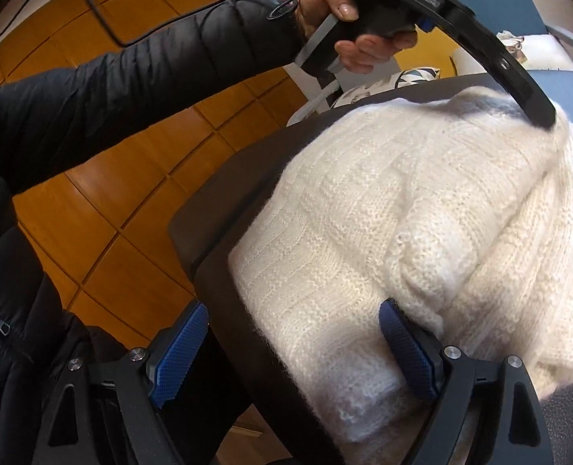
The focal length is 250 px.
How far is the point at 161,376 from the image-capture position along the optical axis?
0.209 ft

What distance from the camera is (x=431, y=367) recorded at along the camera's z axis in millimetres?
61

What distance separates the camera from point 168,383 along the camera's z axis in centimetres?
6.6

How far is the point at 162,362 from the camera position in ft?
0.220

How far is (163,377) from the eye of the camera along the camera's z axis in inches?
2.53

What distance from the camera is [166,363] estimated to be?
6.9 centimetres

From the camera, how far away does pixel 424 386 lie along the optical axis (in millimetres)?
60

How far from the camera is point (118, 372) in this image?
0.057m

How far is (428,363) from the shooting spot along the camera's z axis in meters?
0.063
